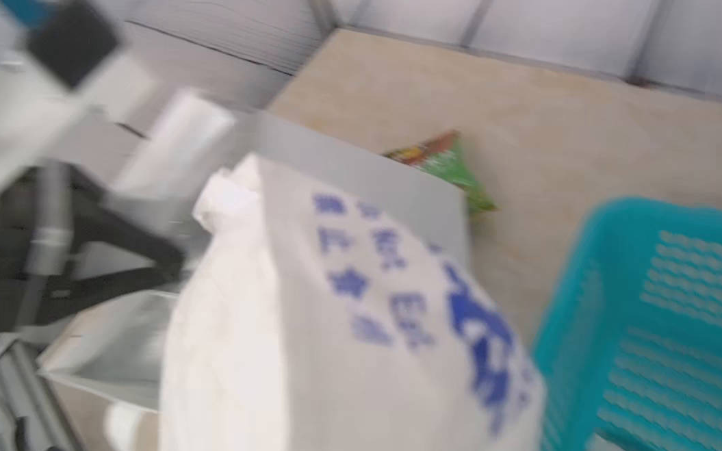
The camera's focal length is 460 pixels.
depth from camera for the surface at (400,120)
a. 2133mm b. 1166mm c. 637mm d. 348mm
c
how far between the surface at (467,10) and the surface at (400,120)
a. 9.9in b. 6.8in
b
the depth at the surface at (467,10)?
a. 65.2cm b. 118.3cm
a
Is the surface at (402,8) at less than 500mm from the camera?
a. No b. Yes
a
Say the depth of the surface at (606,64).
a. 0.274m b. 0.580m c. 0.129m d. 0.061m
b
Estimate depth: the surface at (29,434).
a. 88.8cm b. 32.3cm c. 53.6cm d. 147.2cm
c
